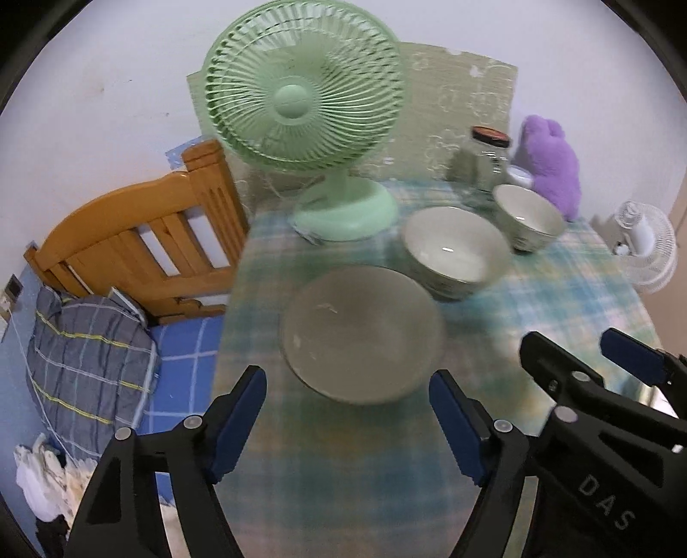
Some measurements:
less depth (the spot at (366, 396) vs the spot at (393, 246)) ... The spot at (366, 396)
farther one between the spot at (459, 420) and the spot at (522, 322) ... The spot at (522, 322)
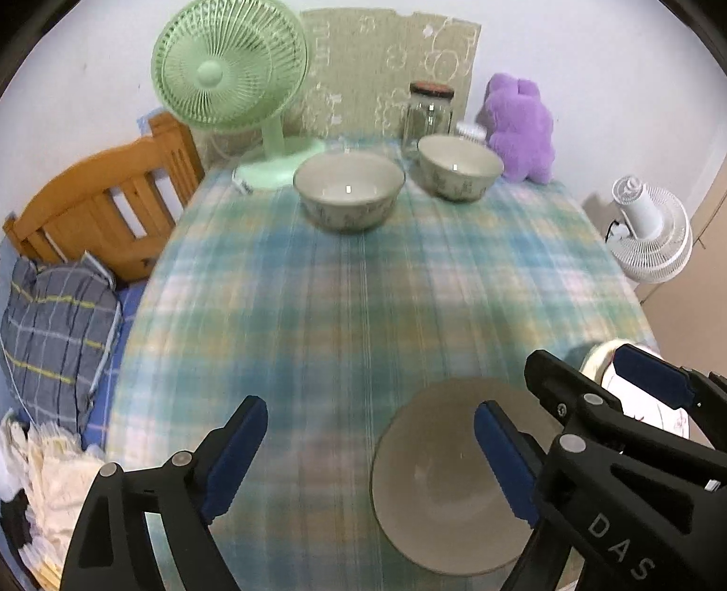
less depth (the spot at (191, 178) vs the spot at (596, 336)) ... The spot at (596, 336)
farther one between the spot at (390, 527) and the spot at (471, 295) ... The spot at (471, 295)
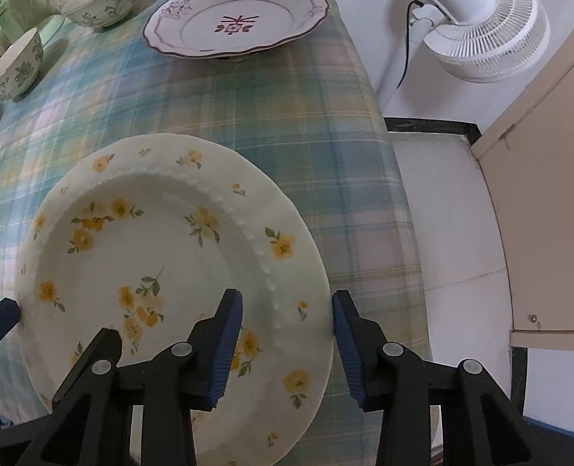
less depth (the spot at (392, 384) vs the spot at (209, 95)) ... The spot at (392, 384)
farther one between the spot at (109, 181) and the spot at (65, 108) ... The spot at (65, 108)
